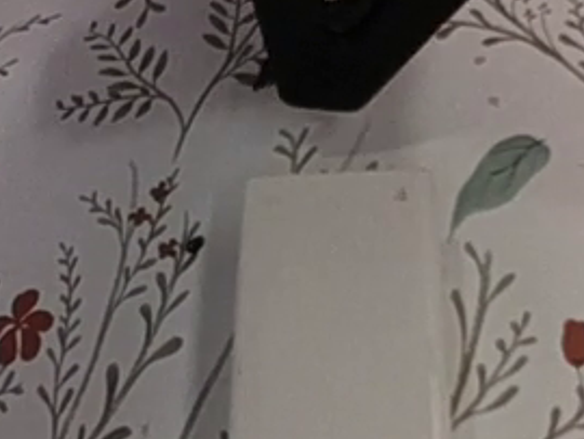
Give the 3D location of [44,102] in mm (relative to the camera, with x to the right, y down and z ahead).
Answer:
(-56, -27, 161)

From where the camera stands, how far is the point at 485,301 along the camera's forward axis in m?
0.12

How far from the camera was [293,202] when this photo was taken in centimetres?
10.6

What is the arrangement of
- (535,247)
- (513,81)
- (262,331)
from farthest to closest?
1. (513,81)
2. (535,247)
3. (262,331)

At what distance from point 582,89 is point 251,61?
0.07m

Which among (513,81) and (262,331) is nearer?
(262,331)

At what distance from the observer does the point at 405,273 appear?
0.321 ft

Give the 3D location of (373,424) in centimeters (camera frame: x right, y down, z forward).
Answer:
(1.0, 2.5, 8.8)

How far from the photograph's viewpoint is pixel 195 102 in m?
0.15

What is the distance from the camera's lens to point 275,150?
0.14 metres

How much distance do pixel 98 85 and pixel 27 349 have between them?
2.45 inches

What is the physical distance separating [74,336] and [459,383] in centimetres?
6.8

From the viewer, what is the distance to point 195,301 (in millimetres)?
129

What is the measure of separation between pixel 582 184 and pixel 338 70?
0.05m

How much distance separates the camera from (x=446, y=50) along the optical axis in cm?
15.1

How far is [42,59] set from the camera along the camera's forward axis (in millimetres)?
169

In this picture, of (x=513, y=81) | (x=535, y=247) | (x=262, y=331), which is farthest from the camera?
(x=513, y=81)

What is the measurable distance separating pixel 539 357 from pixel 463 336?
0.043 ft

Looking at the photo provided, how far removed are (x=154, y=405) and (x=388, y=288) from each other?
48 millimetres

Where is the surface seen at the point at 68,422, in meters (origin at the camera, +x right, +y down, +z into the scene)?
(-0.039, 0.034, 0.121)

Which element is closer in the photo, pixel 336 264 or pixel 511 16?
pixel 336 264

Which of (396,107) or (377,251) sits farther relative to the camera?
(396,107)

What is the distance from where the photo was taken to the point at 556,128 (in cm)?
13.7
